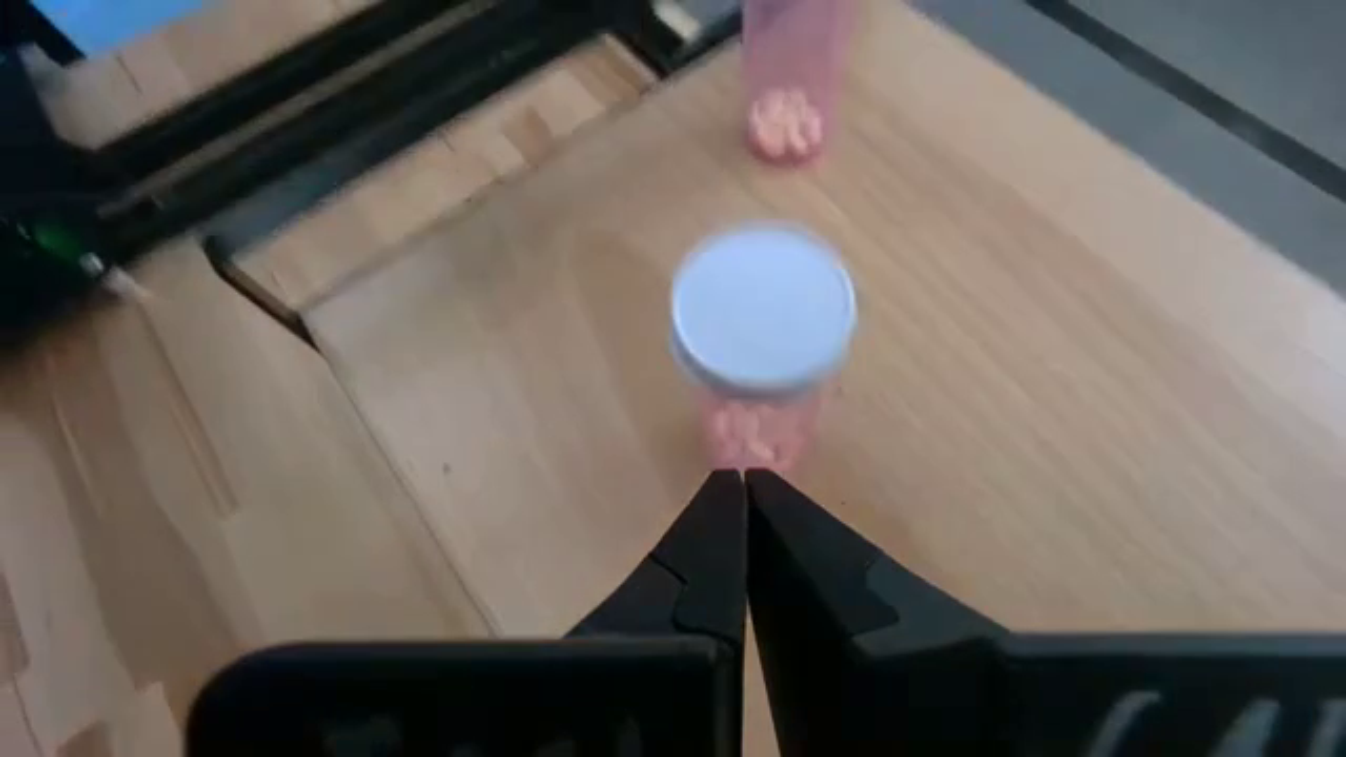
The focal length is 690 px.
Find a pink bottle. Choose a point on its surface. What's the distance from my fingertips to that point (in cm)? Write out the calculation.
Where the fingertips would meet: at (752, 495), depth ~ 10.9 cm
Pink bottle: at (783, 93), depth ~ 18.1 cm
Ahead = object depth - fingertip depth = 18.1 - 10.9 = 7.2 cm
Right of the fingertips ~ 1.5 cm
Down from the fingertips ~ -9.5 cm
Distance = sqrt(ahead**2 + right**2 + down**2) = sqrt(7.2**2 + 1.5**2 + (-9.5)**2) = 12.0 cm
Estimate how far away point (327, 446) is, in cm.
31.7
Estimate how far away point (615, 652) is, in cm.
3.5
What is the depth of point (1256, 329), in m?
0.153
